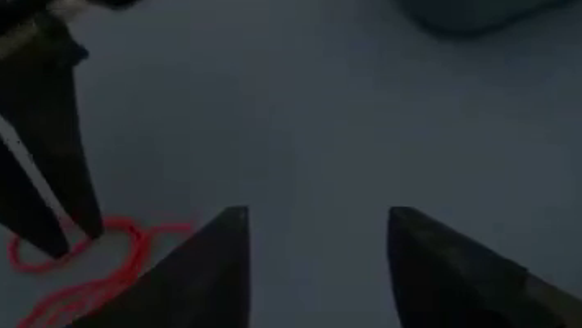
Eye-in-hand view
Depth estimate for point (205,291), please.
Approximately 2.7 inches.

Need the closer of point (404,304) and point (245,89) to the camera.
Point (404,304).

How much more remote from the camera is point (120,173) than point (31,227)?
Approximately 2.8 inches.

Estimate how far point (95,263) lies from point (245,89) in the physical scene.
Approximately 4.6 inches.

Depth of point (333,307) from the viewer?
Approximately 8.5 inches.

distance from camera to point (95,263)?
Approximately 10.0 inches.

